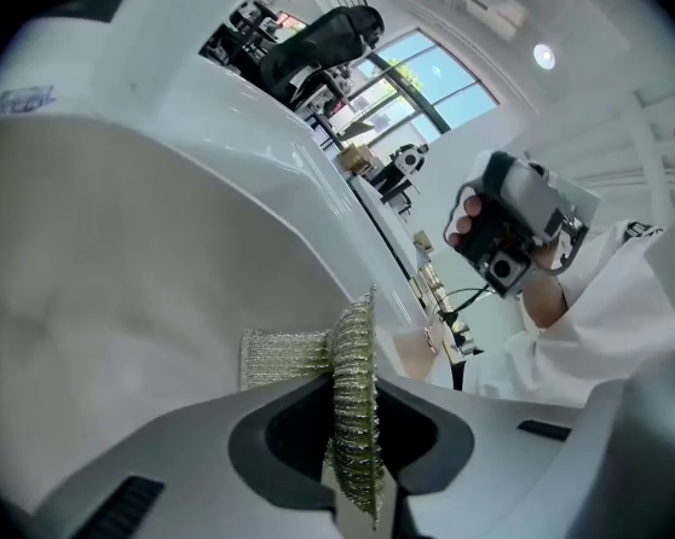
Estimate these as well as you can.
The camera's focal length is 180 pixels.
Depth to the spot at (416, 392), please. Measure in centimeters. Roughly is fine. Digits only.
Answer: 7
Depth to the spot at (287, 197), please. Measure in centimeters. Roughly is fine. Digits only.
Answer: 19
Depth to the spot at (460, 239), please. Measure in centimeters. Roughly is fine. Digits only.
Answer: 14
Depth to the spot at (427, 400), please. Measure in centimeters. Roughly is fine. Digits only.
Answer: 6
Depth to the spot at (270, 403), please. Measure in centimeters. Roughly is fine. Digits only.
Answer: 7
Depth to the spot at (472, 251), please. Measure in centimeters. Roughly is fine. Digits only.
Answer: 15
